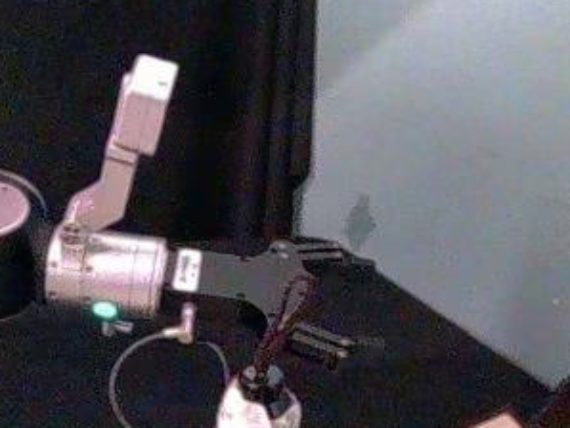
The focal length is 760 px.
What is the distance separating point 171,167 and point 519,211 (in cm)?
53.5

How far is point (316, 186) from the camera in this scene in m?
1.11

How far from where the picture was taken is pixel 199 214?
114.1 cm

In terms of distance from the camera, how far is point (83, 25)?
99.0 centimetres

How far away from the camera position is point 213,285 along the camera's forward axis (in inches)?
19.89

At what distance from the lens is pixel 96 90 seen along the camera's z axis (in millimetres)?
1020

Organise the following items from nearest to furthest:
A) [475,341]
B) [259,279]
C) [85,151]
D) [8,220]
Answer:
[8,220] < [259,279] < [475,341] < [85,151]

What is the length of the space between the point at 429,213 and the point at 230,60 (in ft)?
1.32

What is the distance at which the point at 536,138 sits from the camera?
713 millimetres

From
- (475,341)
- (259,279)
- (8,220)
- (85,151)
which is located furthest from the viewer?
(85,151)

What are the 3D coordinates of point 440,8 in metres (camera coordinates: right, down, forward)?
(0.163, -0.217, 0.833)

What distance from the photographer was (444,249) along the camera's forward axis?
2.760ft

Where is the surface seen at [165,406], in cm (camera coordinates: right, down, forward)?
(-9.6, 15.4, 59.0)

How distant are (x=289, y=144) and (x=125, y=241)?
0.63 m

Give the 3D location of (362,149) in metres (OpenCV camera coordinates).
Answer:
(0.097, -0.081, 0.992)

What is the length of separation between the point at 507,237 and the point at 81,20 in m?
0.60

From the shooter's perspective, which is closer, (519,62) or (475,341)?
(519,62)

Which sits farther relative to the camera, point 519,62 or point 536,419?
point 519,62

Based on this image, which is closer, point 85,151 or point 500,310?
point 500,310

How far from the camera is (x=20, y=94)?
0.97 m

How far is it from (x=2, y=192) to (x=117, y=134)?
126 millimetres

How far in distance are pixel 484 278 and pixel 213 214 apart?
487 mm

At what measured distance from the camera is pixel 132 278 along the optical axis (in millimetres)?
494
